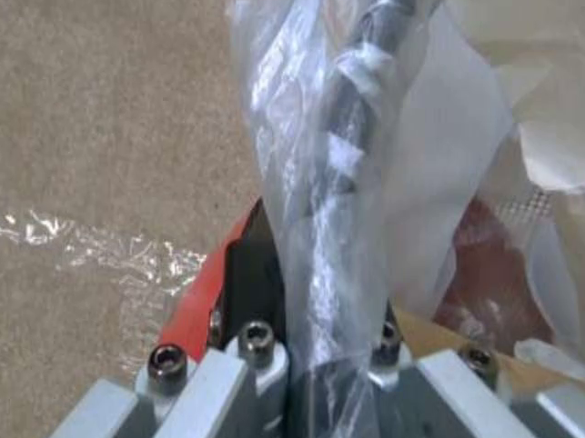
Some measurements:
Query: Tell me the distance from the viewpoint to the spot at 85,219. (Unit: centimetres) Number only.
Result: 45.1
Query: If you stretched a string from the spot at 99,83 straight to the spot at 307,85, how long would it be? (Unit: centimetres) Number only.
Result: 46.8
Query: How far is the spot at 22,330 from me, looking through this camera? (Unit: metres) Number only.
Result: 0.391
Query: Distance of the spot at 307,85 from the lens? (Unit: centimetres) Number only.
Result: 12.2
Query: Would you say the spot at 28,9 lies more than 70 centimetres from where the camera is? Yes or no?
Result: No
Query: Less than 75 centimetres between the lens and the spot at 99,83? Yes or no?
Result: Yes
